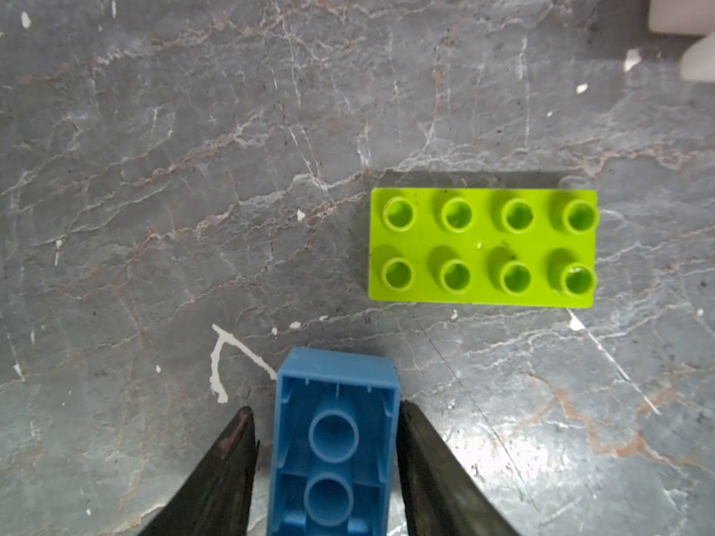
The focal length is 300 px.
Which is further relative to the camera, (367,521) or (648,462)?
(648,462)

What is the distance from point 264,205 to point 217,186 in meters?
0.017

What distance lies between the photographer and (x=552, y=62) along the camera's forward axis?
0.328 ft

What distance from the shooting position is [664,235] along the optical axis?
4.09 inches

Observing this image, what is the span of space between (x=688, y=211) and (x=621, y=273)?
0.086ft

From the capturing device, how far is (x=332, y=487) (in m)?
0.084

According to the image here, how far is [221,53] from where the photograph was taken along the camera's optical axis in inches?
3.80

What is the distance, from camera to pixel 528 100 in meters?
0.100

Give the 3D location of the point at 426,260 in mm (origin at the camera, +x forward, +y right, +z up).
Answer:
(92, 20, 2)

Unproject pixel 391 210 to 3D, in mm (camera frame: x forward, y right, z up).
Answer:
(90, 9, 16)

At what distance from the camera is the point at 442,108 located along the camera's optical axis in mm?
100

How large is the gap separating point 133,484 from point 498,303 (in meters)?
0.136

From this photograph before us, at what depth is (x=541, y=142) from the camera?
3.99 inches

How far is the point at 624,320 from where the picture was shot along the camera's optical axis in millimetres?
105

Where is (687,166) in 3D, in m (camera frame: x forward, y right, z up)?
(0.103, 0.100, 0.029)

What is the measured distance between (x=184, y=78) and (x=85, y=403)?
0.113m

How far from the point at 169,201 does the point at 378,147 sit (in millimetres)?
74

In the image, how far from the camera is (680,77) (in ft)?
0.332

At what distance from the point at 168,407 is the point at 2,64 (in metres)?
0.130
